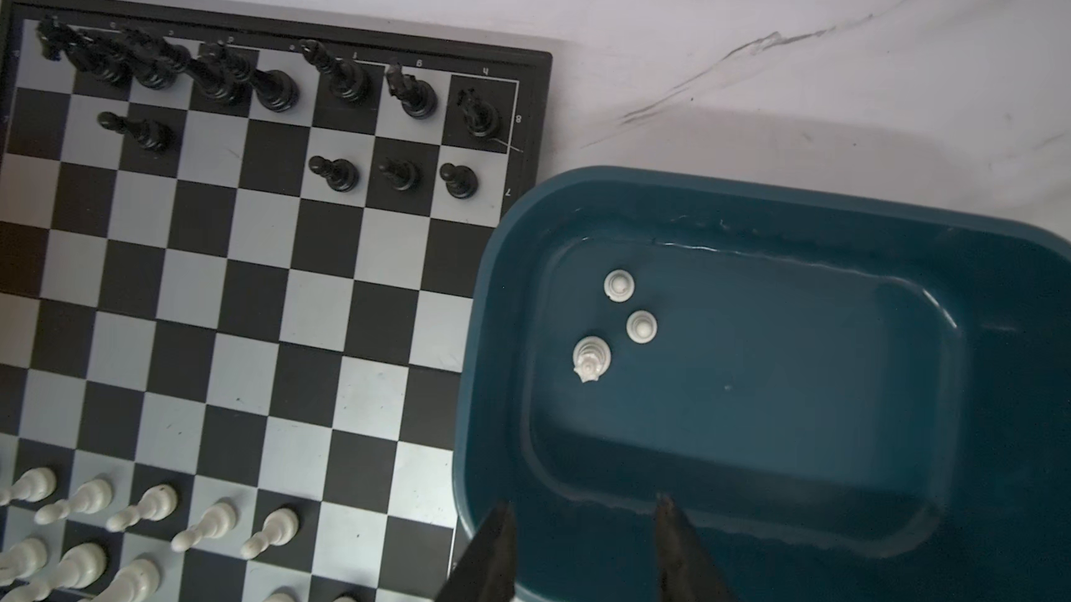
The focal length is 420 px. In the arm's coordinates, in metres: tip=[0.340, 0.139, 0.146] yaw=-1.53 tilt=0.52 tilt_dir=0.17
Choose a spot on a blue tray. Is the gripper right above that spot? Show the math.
Blue tray: pixel (838, 381)
Where the gripper would land: (593, 397)
Error right in the picture ≈ 0.127 m
Error up in the picture ≈ 0.009 m
Picture right, in the arm's axes = (cos(yaw), sin(yaw)) = (cos(-1.53), sin(-1.53)) = (0.041, -0.999)
Picture up, in the arm's axes = (-sin(yaw), cos(yaw)) = (0.999, 0.041)
Move = error right · picture right + error up · picture up = 0.127 · (0.041, -0.999) + 0.009 · (0.999, 0.041) = (0.014, -0.127) m
New position = tip + move = (0.340, 0.139) + (0.014, -0.127) = (0.354, 0.012) m
Distance to move = √(0.014² + (-0.127)²) = 0.128 m
Lined up (within 0.02 m)? 0.128 ≥ 0.02, so no
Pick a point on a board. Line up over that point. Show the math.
Board: pixel (259, 318)
Where the gripper would land: (593, 397)
Error right in the picture ≈ -0.176 m
Error up in the picture ≈ 0.040 m
Picture right, in the arm's axes = (cos(yaw), sin(yaw)) = (cos(-1.53), sin(-1.53)) = (0.041, -0.999)
Picture up, in the arm's axes = (-sin(yaw), cos(yaw)) = (0.999, 0.041)
Move = error right · picture right + error up · picture up = -0.176 · (0.041, -0.999) + 0.040 · (0.999, 0.041) = (0.033, 0.177) m
New position = tip + move = (0.340, 0.139) + (0.033, 0.177) = (0.373, 0.316) m
Distance to move = √(0.033² + 0.177²) = 0.180 m
Already lined up (within 0.02 m)? 0.180 ≥ 0.02, so no
